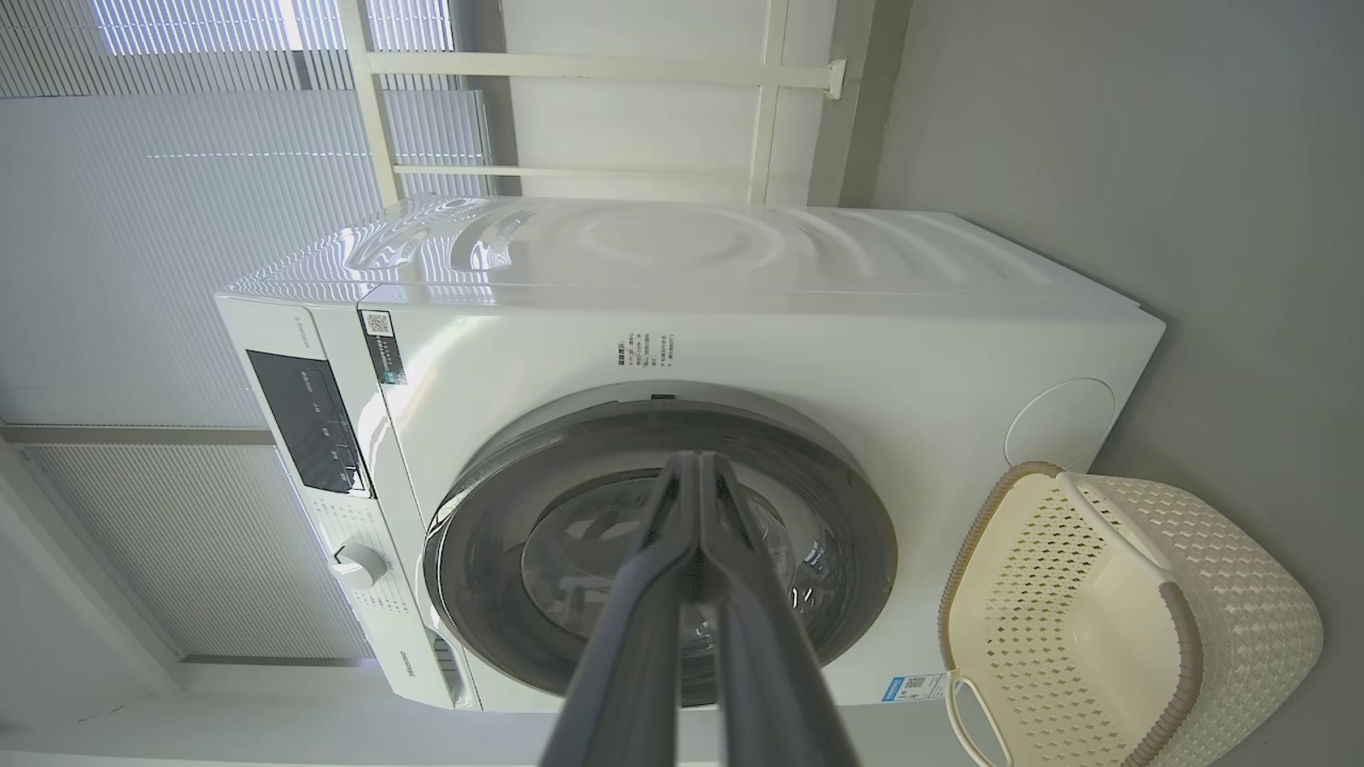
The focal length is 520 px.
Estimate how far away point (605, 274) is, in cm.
46.0
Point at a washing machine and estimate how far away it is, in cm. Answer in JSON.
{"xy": [508, 344], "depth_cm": 40.7}
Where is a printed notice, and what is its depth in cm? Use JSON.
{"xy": [646, 349], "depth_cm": 41.5}
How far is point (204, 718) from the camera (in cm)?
170.1
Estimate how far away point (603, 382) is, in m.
0.43
